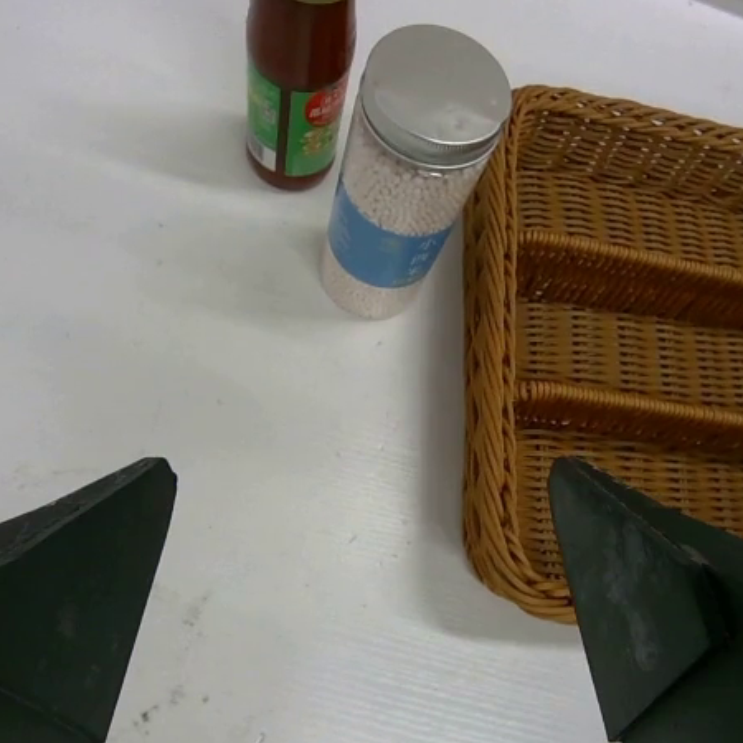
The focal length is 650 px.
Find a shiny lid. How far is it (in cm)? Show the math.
Pixel: (433, 91)
Endpoints: (364, 73), (505, 120)
Size in the image = √((505 − 364)² + (120 − 73)²) = 149 px
Actual size ≈ 5.6 cm
Depth = focal length × actual size ÷ size in the image = 650 × 5.6 ÷ 149 = 24.4 cm
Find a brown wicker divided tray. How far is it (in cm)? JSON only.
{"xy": [694, 289], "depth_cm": 36.6}
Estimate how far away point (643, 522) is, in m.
0.099
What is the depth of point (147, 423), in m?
0.330
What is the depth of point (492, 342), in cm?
31.1
